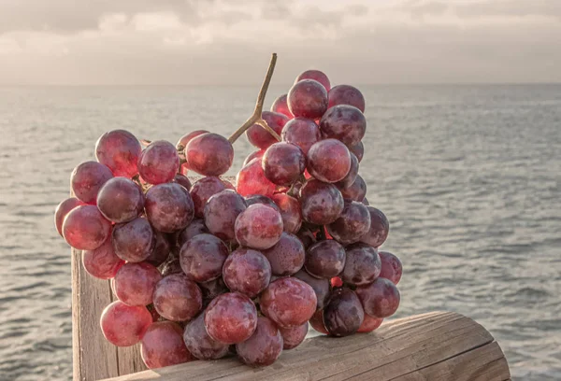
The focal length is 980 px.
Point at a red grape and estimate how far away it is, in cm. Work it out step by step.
Position in the image: (288, 302)
Endpoints: (260, 301), (316, 303)
Size in the image = sqrt((316 - 260)^2 + (303 - 301)^2) = 56 px
Physical size: about 2.6 cm
Distance from the camera = focal length * physical size / size in the image = 980 * 2.6 / 56 = 45.5 cm
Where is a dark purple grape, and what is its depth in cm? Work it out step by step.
Position in the image: (168, 207)
Endpoints: (151, 187), (186, 226)
Size in the image = sqrt((186 - 151)^2 + (226 - 187)^2) = 52 px
Physical size: about 2.5 cm
Distance from the camera = focal length * physical size / size in the image = 980 * 2.5 / 52 = 47.1 cm
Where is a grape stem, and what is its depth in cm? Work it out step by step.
Position in the image: (259, 107)
Endpoints: (233, 143), (276, 53)
Size in the image = sqrt((276 - 233)^2 + (143 - 53)^2) = 100 px
Physical size: about 5.2 cm
Distance from the camera = focal length * physical size / size in the image = 980 * 5.2 / 100 = 51.0 cm
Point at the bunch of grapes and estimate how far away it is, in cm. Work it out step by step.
Position in the image: (237, 235)
Endpoints: (83, 261), (378, 210)
Size in the image = sqrt((378 - 83)^2 + (261 - 210)^2) = 299 px
Physical size: about 14.4 cm
Distance from the camera = focal length * physical size / size in the image = 980 * 14.4 / 299 = 47.2 cm
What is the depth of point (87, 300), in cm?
56.0
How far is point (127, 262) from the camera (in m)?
0.476
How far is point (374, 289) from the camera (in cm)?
50.2
